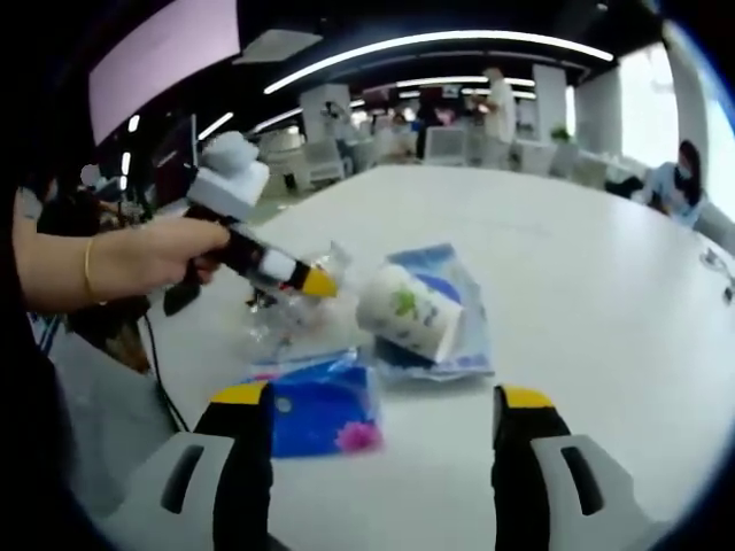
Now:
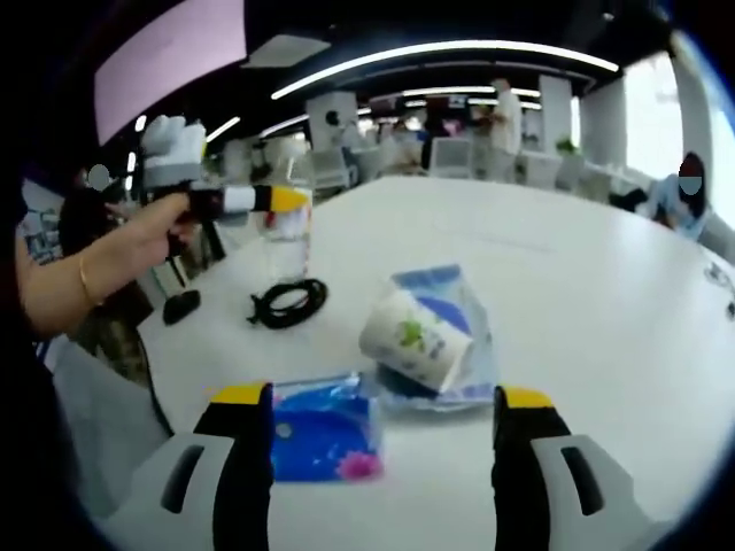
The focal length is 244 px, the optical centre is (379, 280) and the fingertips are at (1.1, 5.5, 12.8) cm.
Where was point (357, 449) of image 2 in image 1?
[355, 420]
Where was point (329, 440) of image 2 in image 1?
[327, 412]
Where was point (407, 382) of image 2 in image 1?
[402, 353]
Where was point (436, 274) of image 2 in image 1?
[430, 253]
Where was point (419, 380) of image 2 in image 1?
[414, 349]
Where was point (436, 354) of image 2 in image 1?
[429, 322]
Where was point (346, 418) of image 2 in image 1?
[344, 388]
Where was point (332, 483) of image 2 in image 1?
[331, 456]
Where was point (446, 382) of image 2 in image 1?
[440, 351]
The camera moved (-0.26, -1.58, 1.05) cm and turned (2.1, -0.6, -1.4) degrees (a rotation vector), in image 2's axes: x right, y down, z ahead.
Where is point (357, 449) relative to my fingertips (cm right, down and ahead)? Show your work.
In image 1: (355, 420)
Lens distortion: too large to triangulate
Depth by eye ≈ 15.6 cm
Right of the camera ≈ -1.7 cm
Down from the camera ≈ 13.2 cm
Offset = (right, down, depth) - fingertips = (-1.7, 13.2, 15.6) - (1.1, 5.5, 12.8) = (-2.8, 7.7, 2.8) cm
Between the fingers? no
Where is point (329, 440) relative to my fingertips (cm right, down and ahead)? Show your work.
In image 1: (327, 412)
Lens distortion: too large to triangulate
Depth by eye ≈ 16.5 cm
Right of the camera ≈ -4.1 cm
Down from the camera ≈ 13.1 cm
Offset = (right, down, depth) - fingertips = (-4.1, 13.1, 16.5) - (1.1, 5.5, 12.8) = (-5.2, 7.6, 3.7) cm
Between the fingers? no
